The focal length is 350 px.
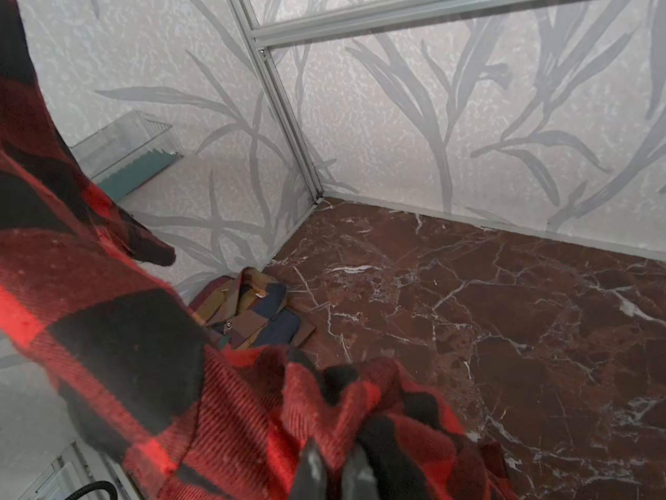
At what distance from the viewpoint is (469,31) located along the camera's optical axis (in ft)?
1.76

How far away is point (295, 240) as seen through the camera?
2.895ft

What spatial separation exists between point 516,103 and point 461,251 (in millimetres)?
256

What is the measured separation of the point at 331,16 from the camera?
62.8 cm

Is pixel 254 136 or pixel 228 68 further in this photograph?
pixel 254 136

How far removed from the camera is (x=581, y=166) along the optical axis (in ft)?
1.87

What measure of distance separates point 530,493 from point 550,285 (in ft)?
0.98

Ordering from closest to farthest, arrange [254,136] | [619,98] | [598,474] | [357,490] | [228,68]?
[357,490] < [598,474] < [619,98] < [228,68] < [254,136]

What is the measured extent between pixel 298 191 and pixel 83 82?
53.3cm

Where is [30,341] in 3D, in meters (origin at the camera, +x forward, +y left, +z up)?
(0.091, 0.080, -0.023)

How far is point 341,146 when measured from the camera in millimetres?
863

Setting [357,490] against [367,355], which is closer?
[357,490]

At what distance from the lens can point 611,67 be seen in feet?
1.53

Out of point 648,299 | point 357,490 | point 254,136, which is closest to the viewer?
point 357,490

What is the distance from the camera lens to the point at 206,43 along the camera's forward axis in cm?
71.4

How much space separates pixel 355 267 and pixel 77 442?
0.64 m

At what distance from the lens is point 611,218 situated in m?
0.59

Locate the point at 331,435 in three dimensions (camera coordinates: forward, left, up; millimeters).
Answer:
(79, 0, -39)

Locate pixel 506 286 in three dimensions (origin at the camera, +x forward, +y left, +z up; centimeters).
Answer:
(60.4, -29.7, -5.9)

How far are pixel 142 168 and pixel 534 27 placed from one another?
24.86 inches

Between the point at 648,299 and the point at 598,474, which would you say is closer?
the point at 598,474

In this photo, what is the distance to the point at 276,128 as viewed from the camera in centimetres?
88.9

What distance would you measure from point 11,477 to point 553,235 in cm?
106.8
